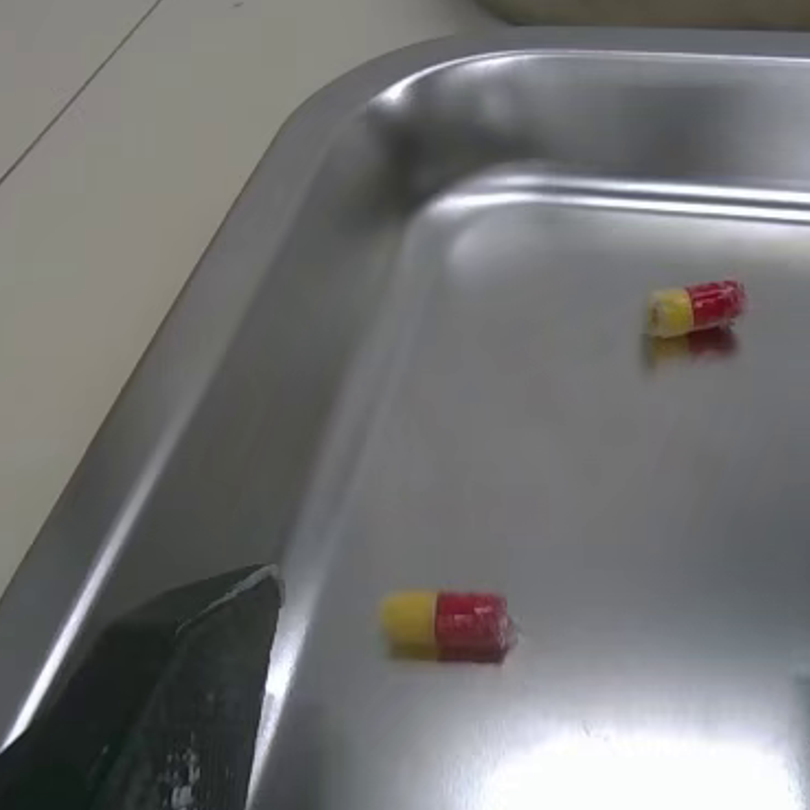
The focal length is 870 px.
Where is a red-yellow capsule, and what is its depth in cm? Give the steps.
Position in the image: (446, 622)
Edges: (383, 626), (510, 626)
Size in pixels = 510 - 383 = 127 px
Real size ≈ 1.9 cm
Distance = focal length * real size / size in pixels = 870 * 1.9 / 127 = 13.0 cm
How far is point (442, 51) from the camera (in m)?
0.176
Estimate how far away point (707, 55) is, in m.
0.171
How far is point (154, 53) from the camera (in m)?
0.246
